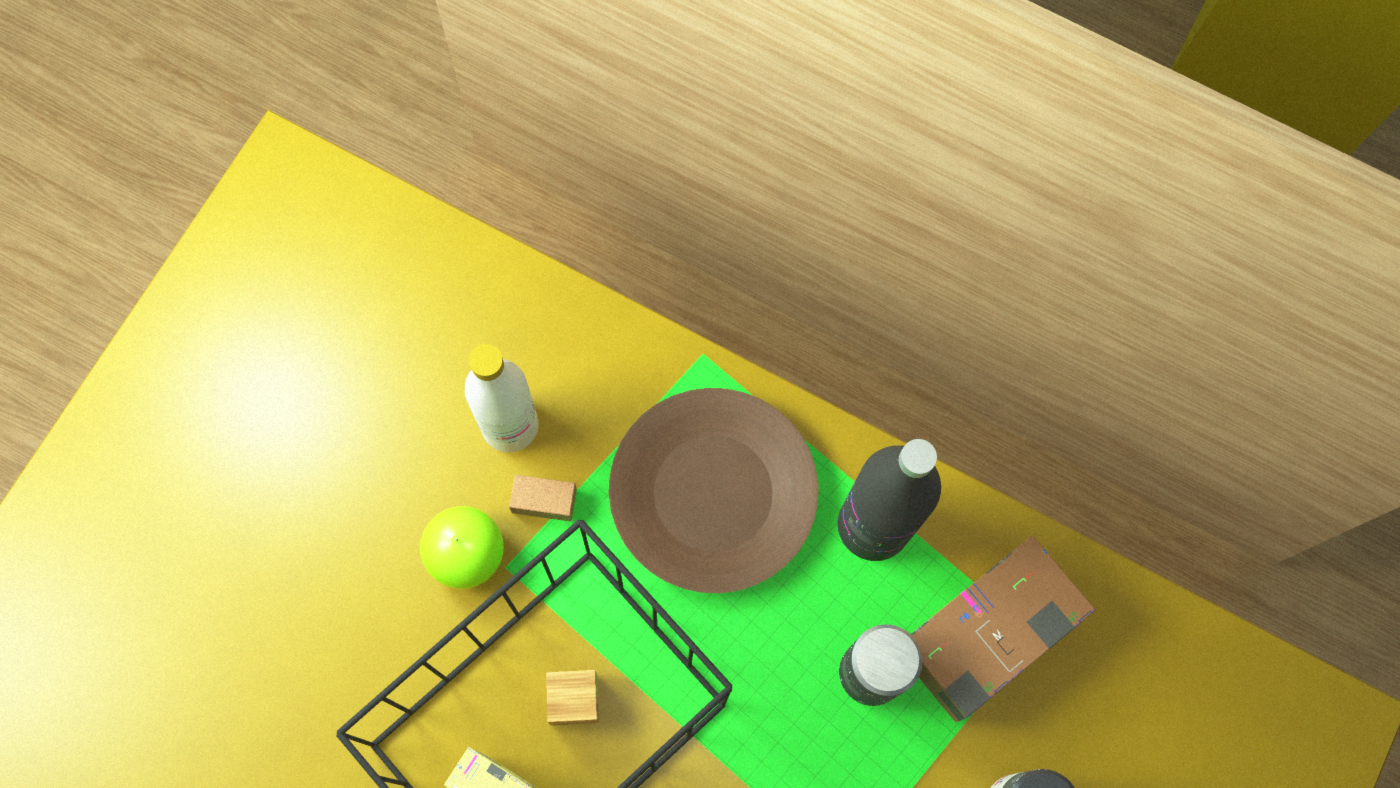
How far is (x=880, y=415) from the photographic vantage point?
2429mm

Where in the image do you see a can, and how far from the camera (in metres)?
(880, 665), 1.479 metres

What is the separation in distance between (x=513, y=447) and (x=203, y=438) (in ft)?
1.06

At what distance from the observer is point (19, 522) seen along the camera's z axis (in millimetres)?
1624

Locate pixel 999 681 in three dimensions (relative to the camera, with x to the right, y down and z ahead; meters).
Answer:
(0.288, 0.276, 1.534)

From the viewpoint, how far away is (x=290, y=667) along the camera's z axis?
159.0 cm

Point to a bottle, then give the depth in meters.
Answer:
(500,400), 1.499 meters

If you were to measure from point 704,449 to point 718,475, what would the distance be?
3.1cm

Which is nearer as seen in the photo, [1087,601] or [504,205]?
[1087,601]

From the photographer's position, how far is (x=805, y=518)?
1.62 m

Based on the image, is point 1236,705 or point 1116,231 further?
point 1116,231

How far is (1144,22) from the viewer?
8.595ft

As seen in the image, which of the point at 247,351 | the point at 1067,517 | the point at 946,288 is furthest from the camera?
the point at 1067,517

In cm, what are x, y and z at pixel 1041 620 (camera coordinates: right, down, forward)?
(33.2, 22.0, 155.1)

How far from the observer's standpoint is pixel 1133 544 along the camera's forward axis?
2383mm

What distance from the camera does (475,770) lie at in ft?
4.63

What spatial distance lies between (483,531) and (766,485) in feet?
0.97

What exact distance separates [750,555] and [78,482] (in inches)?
27.26

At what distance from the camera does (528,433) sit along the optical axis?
5.320ft
